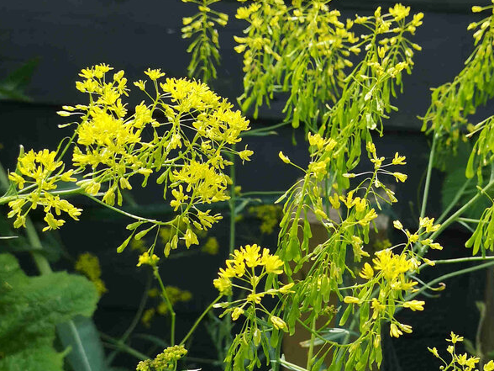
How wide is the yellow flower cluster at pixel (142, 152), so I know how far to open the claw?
approx. 0.096 metres

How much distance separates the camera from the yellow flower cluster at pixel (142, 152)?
approx. 0.551 metres

